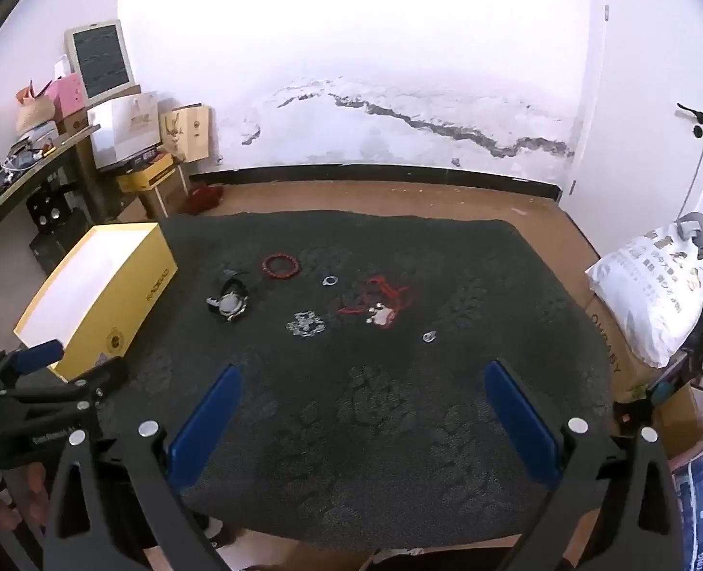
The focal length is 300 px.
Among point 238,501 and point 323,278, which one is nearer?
point 238,501

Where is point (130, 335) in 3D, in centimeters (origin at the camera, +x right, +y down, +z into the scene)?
(-36.0, 8.1, 37.7)

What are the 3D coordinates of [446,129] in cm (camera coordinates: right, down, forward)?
(52.7, -87.7, 143.5)

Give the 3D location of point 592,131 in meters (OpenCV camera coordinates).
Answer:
(1.339, -0.868, 1.066)

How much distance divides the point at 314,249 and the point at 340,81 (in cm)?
127.3

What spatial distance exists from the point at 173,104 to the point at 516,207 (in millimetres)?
2203

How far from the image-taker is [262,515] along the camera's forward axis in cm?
22.9

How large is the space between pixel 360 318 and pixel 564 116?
181.7 centimetres

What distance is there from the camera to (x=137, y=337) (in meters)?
0.390

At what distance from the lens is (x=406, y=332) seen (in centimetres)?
39.7

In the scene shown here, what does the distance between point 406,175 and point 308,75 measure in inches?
32.62

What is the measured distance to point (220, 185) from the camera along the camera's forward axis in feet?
5.764

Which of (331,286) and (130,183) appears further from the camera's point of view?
(130,183)

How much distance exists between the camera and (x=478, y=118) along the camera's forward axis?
4.438ft

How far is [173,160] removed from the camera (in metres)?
1.327

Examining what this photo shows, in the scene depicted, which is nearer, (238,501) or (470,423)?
(238,501)

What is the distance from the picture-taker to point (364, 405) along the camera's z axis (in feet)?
1.063

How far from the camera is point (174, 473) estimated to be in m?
0.057

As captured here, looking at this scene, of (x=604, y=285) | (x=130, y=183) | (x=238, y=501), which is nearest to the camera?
(x=238, y=501)

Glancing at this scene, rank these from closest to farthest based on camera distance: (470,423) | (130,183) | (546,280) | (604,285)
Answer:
(470,423)
(546,280)
(604,285)
(130,183)

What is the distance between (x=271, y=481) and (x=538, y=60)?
196.6 centimetres

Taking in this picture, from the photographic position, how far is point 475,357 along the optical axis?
361mm

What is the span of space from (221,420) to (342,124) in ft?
5.519
